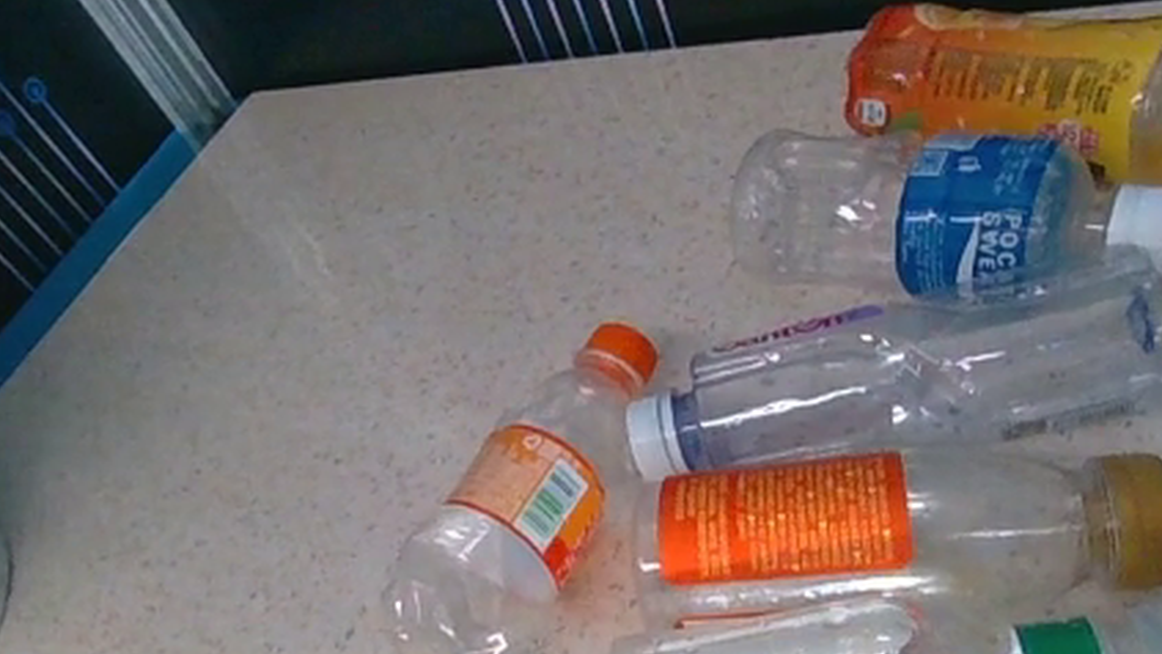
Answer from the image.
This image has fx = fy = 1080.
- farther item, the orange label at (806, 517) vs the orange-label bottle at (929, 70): orange-label bottle
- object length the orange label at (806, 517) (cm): 7.3
